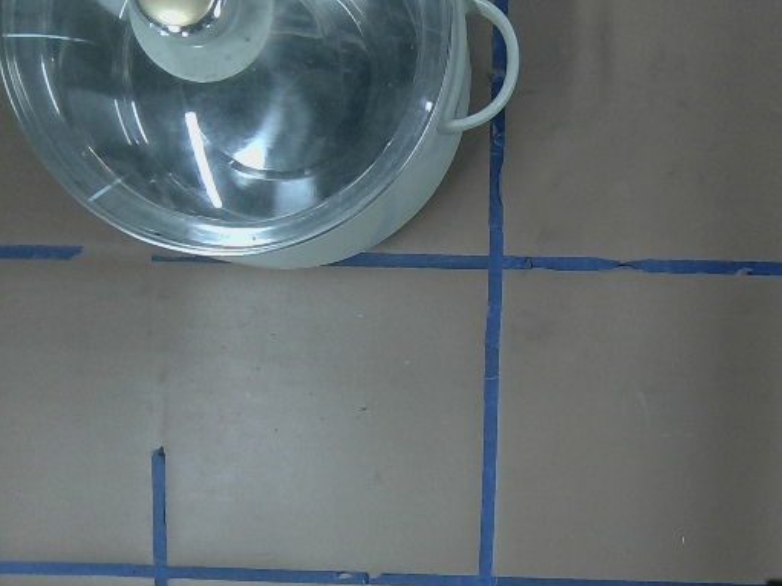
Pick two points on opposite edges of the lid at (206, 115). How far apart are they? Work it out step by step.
Actual size: about 21.7 cm
Endpoints: (19, 115), (430, 115)
Size in the image = 430 - 19 = 411 px
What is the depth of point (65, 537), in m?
0.536
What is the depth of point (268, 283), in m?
0.517
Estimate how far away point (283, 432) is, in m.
0.526
